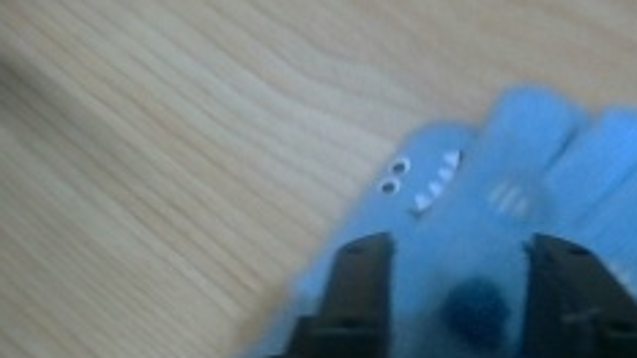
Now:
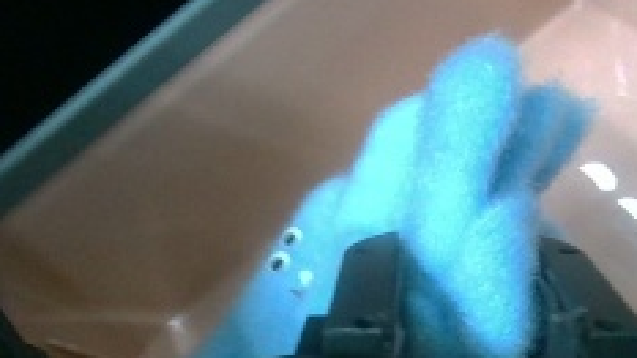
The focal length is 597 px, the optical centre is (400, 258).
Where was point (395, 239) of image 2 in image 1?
moved
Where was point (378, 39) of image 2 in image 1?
out of view
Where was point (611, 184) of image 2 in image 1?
out of view
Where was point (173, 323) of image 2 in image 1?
out of view
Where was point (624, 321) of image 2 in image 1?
on the gripper
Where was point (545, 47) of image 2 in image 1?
out of view
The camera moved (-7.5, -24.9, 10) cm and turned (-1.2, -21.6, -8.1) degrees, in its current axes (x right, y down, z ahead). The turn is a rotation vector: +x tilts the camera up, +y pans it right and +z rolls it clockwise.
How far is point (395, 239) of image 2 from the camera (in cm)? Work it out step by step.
In image 1: it moved, so can't triangulate
Depth by eye ~ 9.7 cm
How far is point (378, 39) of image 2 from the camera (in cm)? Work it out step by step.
In image 1: out of view, so can't triangulate
Depth by eye ~ 18.8 cm
